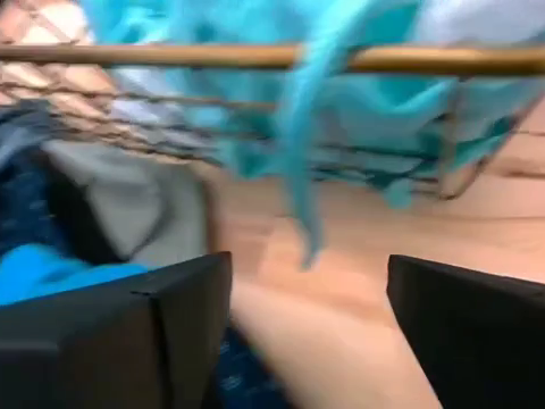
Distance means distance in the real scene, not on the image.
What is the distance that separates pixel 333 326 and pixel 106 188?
0.14 m

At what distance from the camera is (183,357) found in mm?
66

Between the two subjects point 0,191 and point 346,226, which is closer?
point 346,226

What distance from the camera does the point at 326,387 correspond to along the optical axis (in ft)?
0.50

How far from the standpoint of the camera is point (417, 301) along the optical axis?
0.299 feet

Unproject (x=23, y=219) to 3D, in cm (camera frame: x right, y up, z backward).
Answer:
(-13.2, -0.8, -19.5)

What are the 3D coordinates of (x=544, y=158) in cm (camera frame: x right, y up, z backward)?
(11.6, 2.0, -15.5)

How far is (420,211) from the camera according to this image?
6.50 inches

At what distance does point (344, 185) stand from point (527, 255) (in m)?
0.08

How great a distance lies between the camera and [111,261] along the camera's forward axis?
181mm

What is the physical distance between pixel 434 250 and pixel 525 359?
10.1 cm

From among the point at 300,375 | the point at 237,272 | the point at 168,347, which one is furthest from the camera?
the point at 237,272

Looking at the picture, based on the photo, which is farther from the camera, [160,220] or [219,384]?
[160,220]

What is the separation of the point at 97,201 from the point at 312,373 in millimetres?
142

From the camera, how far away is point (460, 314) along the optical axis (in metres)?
0.07

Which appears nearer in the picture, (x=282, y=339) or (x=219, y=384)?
(x=219, y=384)

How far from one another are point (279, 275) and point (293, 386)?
4.8 centimetres

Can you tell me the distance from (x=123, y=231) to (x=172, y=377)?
145 millimetres

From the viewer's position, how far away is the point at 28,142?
23.1 cm

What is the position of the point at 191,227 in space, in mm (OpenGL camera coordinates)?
(-42, -12, -191)

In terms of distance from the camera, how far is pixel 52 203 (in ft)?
0.63

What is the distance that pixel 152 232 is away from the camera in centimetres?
19.1

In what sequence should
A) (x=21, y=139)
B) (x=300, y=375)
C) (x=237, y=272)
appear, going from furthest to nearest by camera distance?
(x=21, y=139)
(x=237, y=272)
(x=300, y=375)
